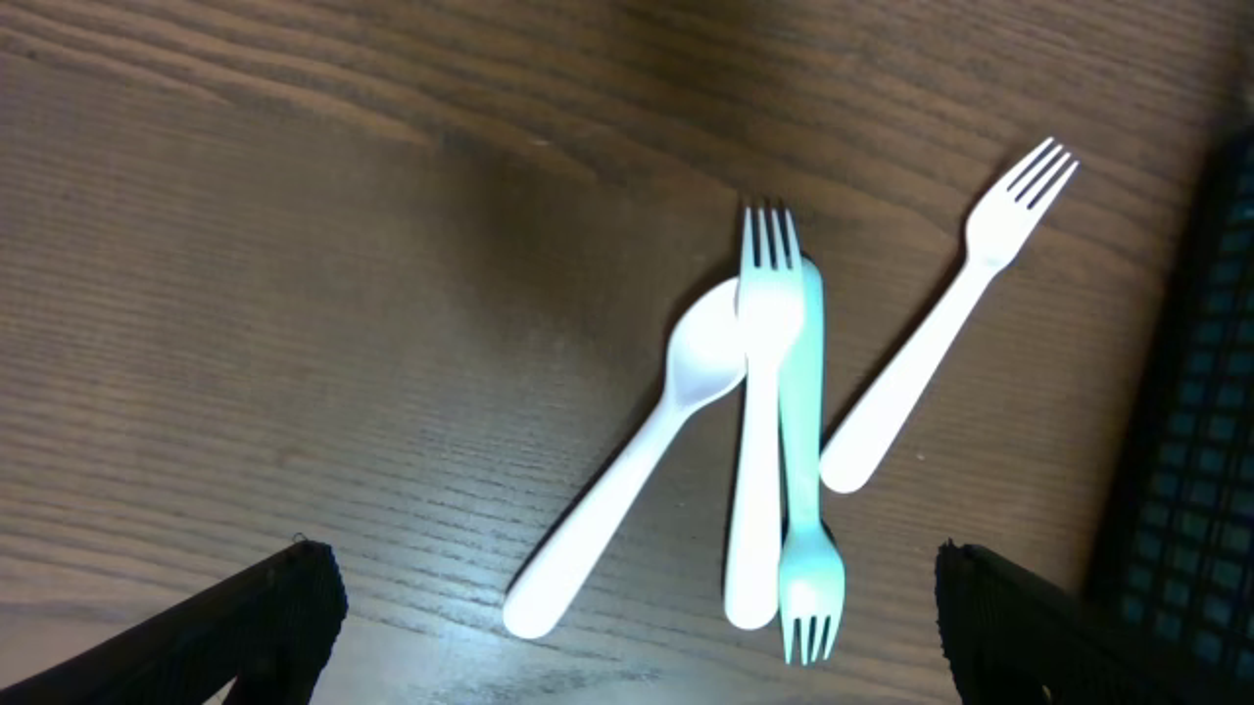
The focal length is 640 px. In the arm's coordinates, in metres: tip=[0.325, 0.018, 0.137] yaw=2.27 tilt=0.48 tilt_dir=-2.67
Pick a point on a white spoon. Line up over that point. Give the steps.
White spoon: pixel (708, 349)
Going straight down, the gripper lands at: (582, 445)
Offset right in the picture ≈ 0.046 m
Offset up in the picture ≈ 0.037 m
Picture right, in the arm's axes = (cos(yaw), sin(yaw)) = (cos(2.27), sin(2.27)) = (-0.644, 0.765)
Picture up, in the arm's axes = (-sin(yaw), cos(yaw)) = (-0.765, -0.644)
Move = offset right × picture right + offset up × picture up = 0.046 × (-0.644, 0.765) + 0.037 × (-0.765, -0.644) = (-0.058, 0.011) m
New position = tip + move = (0.325, 0.018) + (-0.058, 0.011) = (0.267, 0.029) m
Distance to move = √((-0.058)² + 0.011²) = 0.059 m
Lined up to begin with (within 0.02 m)? 0.059 ≥ 0.02, so no
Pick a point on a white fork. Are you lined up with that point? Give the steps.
White fork: pixel (1012, 206)
Going straight down, the gripper lands at: (582, 445)
Offset right in the picture ≈ 0.171 m
Offset up in the picture ≈ 0.096 m
Picture right, in the arm's axes = (cos(yaw), sin(yaw)) = (cos(2.27), sin(2.27)) = (-0.644, 0.765)
Picture up, in the arm's axes = (-sin(yaw), cos(yaw)) = (-0.765, -0.644)
Move = offset right × picture right + offset up × picture up = 0.171 × (-0.644, 0.765) + 0.096 × (-0.765, -0.644) = (-0.184, 0.069) m
New position = tip + move = (0.325, 0.018) + (-0.184, 0.069) = (0.141, 0.087) m
Distance to move = √((-0.184)² + 0.069²) = 0.197 m
Lined up (within 0.02 m)? 0.197 ≥ 0.02, so no
